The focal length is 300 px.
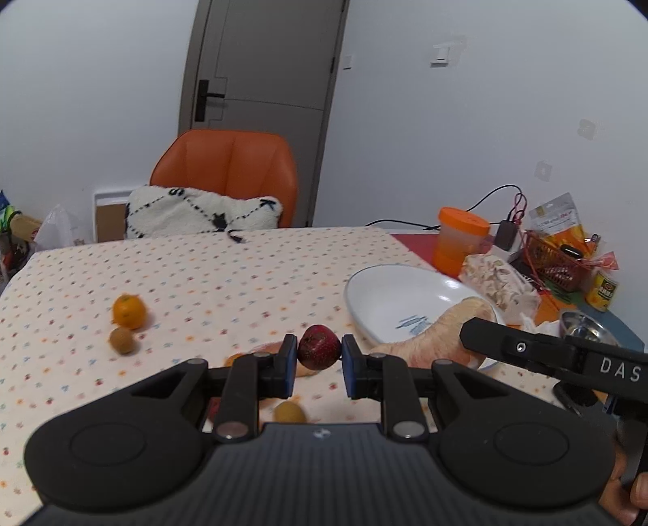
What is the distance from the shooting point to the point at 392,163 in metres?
1.218

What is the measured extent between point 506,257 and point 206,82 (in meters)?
1.490

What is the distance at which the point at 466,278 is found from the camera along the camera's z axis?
0.456m

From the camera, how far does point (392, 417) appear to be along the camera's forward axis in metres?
0.066

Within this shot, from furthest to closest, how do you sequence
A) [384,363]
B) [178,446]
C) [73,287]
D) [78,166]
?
[78,166], [73,287], [384,363], [178,446]

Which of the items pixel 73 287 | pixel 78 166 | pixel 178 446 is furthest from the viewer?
pixel 78 166

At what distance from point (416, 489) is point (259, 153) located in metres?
0.913

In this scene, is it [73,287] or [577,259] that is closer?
[73,287]

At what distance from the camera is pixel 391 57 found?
43.10 inches

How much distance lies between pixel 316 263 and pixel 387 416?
0.384 m

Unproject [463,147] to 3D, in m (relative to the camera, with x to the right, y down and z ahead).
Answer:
(0.484, -0.423, 0.896)

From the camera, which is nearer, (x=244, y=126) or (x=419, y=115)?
(x=419, y=115)

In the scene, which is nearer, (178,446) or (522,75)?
(178,446)

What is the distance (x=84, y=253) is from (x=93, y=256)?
0.023m

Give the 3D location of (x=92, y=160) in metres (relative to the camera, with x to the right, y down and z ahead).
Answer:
(-1.157, -0.556, 1.121)

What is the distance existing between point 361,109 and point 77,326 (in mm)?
1474

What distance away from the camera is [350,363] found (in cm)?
11.3

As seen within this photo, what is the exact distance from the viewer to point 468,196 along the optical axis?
0.911 m

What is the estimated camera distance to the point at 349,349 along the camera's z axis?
0.123 m

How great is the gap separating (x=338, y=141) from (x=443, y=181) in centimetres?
76.6

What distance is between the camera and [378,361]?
0.105 meters

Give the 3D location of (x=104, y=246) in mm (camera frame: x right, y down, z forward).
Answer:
(-348, -39, 389)

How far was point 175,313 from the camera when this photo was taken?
11.59 inches
